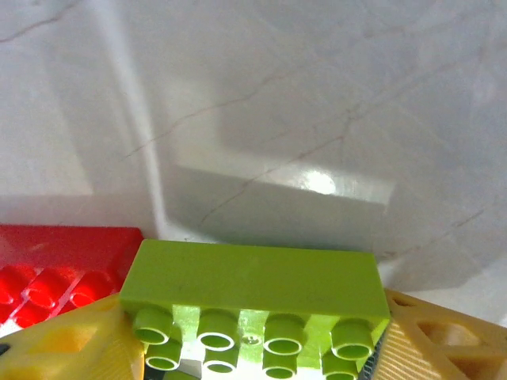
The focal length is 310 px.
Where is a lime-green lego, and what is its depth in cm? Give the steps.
Pixel: (287, 306)
Endpoints: (121, 303), (388, 319)
Size in the image = sqrt((388 - 121)^2 + (319 - 303)^2) = 267 px
Real size: about 6.3 cm
Distance from the camera = focal length * real size / size in the image = 310 * 6.3 / 267 = 7.3 cm
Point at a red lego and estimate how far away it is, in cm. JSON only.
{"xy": [57, 269], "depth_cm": 9.2}
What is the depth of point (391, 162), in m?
0.07
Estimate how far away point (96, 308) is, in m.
0.08
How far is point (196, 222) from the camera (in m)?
0.10
